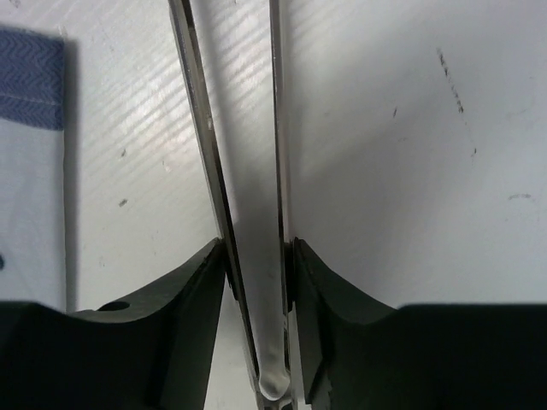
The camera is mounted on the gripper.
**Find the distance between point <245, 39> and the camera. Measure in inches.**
around 4.9 in

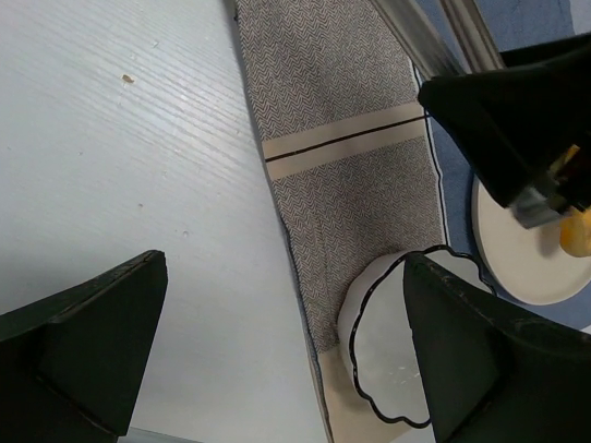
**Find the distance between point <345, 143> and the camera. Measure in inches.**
around 12.9 in

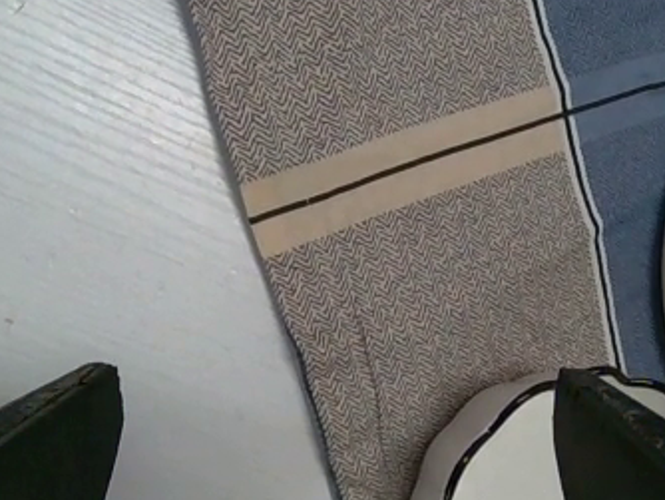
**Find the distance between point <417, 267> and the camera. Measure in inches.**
around 12.4 in

